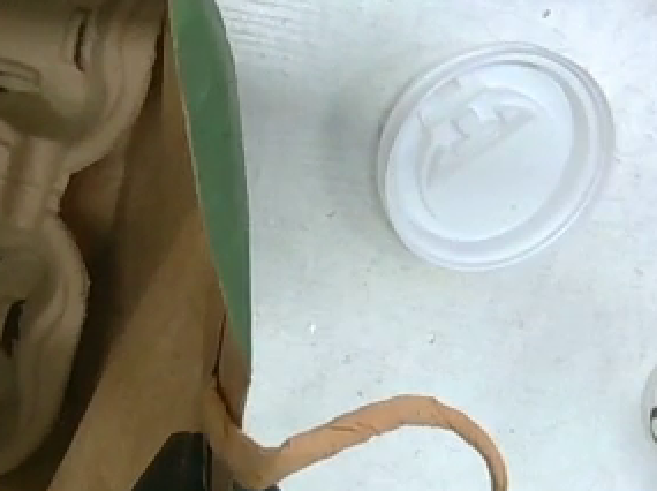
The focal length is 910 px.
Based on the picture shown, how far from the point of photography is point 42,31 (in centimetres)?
31.3

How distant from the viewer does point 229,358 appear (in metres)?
0.120

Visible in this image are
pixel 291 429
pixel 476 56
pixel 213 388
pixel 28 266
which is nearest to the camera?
pixel 213 388

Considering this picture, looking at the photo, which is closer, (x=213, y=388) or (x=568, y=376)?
(x=213, y=388)

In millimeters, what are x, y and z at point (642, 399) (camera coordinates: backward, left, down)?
(-424, -141, 71)

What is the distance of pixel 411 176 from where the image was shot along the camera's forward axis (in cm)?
36.0

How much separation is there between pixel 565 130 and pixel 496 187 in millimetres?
36

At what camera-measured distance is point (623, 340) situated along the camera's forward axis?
16.39 inches

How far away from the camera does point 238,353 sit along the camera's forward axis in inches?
4.74

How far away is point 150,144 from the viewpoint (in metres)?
0.302

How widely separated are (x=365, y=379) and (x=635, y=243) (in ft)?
0.424

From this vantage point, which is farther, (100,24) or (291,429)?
(291,429)

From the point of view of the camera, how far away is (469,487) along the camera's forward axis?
0.423m

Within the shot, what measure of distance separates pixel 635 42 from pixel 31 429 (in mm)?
281

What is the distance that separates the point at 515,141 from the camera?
1.212 feet

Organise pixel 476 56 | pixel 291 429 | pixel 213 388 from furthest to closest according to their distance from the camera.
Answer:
pixel 291 429 > pixel 476 56 > pixel 213 388

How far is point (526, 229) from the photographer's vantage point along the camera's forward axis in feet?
1.262

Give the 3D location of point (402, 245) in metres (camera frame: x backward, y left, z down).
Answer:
(-0.395, -0.031, 0.001)

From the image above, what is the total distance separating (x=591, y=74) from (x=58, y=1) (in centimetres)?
21.4

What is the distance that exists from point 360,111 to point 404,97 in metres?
0.025

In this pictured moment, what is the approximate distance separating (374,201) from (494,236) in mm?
51

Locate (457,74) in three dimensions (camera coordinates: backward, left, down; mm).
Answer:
(-352, -47, -62)

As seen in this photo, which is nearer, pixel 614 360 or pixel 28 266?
pixel 28 266
